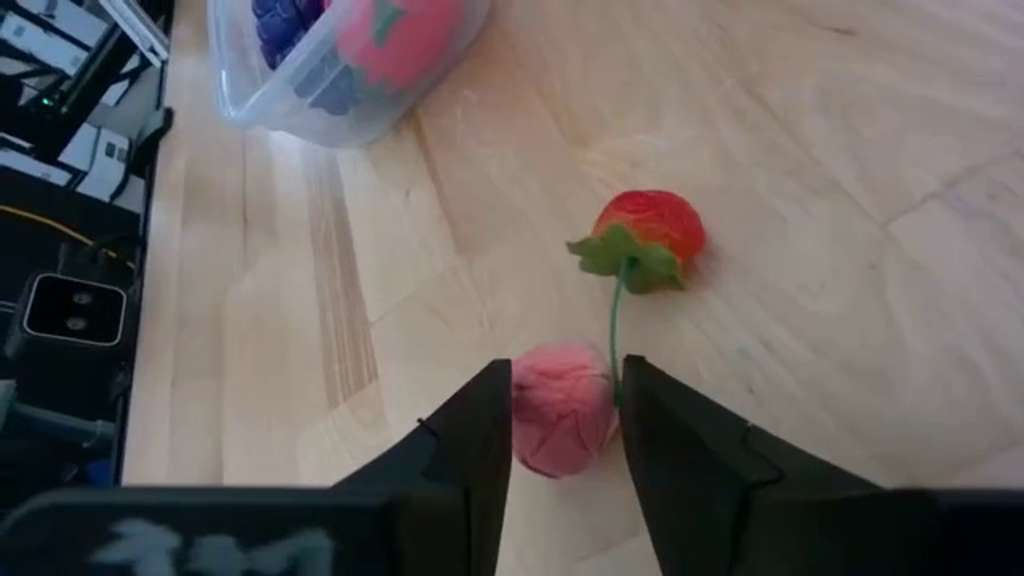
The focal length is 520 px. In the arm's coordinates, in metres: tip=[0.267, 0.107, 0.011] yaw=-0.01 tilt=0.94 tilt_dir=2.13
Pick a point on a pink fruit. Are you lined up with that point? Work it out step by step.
Pink fruit: pixel (562, 424)
Going straight down, the gripper lands at: (564, 378)
Offset right in the picture ~ 0.000 m
Offset up in the picture ~ -0.009 m
Picture right, in the arm's axes = (cos(yaw), sin(yaw)) = (cos(-0.01), sin(-0.01)) = (1.000, -0.010)
Picture up, in the arm's axes = (-sin(yaw), cos(yaw)) = (0.010, 1.000)
Move = offset right * picture right + offset up * picture up = 0.000 * (1.000, -0.010) + (-0.009) * (0.010, 1.000) = (0.000, -0.009) m
New position = tip + move = (0.267, 0.107) + (0.000, -0.009) = (0.267, 0.098) m
Distance to move = sqrt(0.000**2 + (-0.009)**2) = 0.009 m
Lined up (within 0.02 m)? 0.009 < 0.02, so yes
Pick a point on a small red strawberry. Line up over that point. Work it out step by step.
Small red strawberry: pixel (647, 236)
Going straight down, the gripper lands at: (564, 378)
Offset right in the picture ~ 0.019 m
Offset up in the picture ~ 0.031 m
Picture right, in the arm's axes = (cos(yaw), sin(yaw)) = (cos(-0.01), sin(-0.01)) = (1.000, -0.010)
Picture up, in the arm's axes = (-sin(yaw), cos(yaw)) = (0.010, 1.000)
Move = offset right * picture right + offset up * picture up = 0.019 * (1.000, -0.010) + 0.031 * (0.010, 1.000) = (0.019, 0.031) m
New position = tip + move = (0.267, 0.107) + (0.019, 0.031) = (0.286, 0.138) m
Distance to move = sqrt(0.019**2 + 0.031**2) = 0.036 m
Lined up before moving (within 0.02 m)? 0.036 >= 0.02, so no
